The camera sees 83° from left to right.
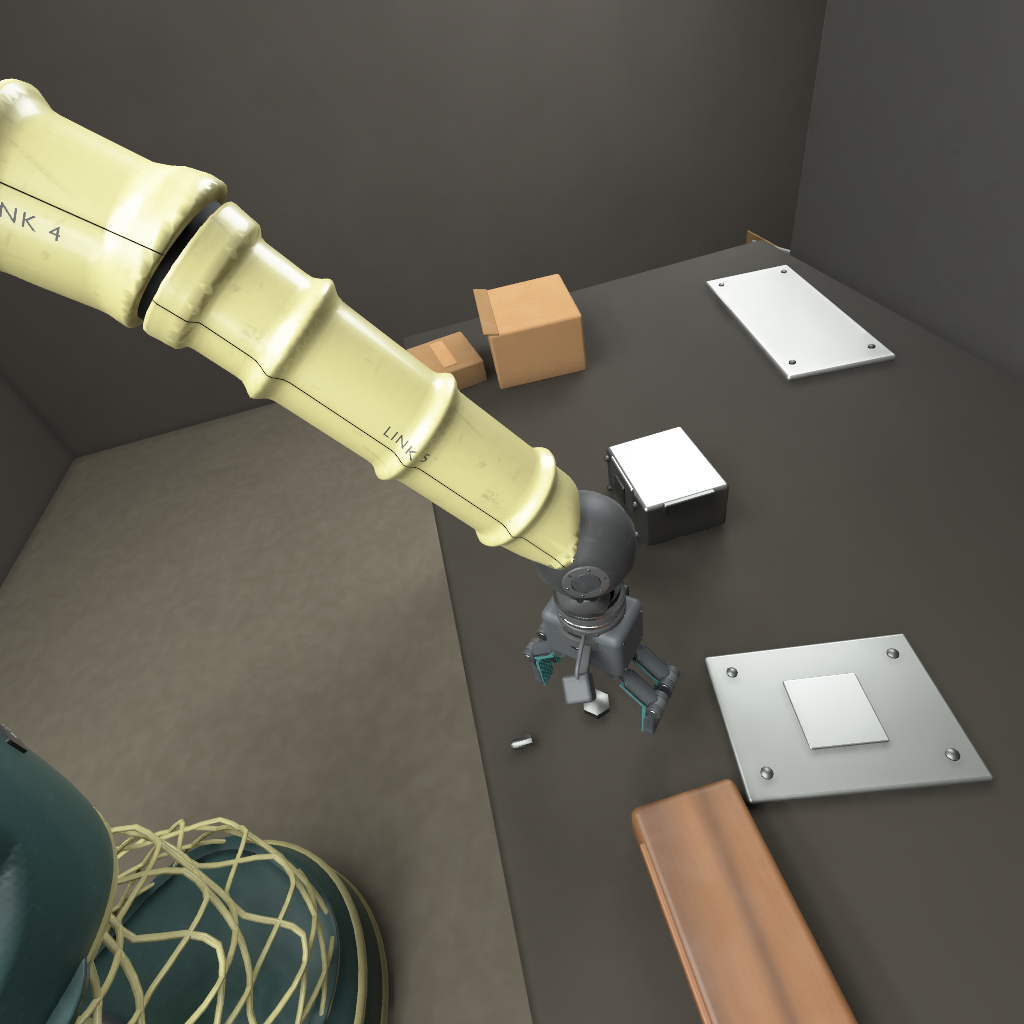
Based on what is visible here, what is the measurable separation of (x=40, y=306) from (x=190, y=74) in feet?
3.709

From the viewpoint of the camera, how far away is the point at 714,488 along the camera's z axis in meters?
0.757

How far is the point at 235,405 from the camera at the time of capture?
285.5 cm

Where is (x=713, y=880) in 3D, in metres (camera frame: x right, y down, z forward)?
(0.164, 0.301, 0.471)

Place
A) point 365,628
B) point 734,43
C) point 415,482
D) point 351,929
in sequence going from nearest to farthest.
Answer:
point 415,482
point 351,929
point 365,628
point 734,43

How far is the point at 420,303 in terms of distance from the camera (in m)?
2.736

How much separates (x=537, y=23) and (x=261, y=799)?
107.82 inches

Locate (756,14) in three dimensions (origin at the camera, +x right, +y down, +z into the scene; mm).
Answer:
(973, -1980, 2296)

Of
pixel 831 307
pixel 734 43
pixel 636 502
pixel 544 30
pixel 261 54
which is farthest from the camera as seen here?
pixel 734 43

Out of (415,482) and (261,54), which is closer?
(415,482)

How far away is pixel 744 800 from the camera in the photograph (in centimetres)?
55.4

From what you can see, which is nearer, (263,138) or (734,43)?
(263,138)

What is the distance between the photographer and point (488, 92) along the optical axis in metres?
2.264

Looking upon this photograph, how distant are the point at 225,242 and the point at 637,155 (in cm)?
274.5

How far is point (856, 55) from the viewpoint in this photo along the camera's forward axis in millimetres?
1178

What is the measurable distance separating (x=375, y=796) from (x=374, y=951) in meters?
0.331

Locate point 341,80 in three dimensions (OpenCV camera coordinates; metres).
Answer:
(-0.632, -1.600, 2.139)

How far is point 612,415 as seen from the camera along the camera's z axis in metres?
1.039

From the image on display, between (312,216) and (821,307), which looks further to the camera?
(312,216)

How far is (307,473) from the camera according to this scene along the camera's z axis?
2.399 m

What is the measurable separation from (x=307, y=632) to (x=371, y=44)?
2.095 metres

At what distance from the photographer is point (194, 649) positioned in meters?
1.815

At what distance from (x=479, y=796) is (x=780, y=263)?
1.428m
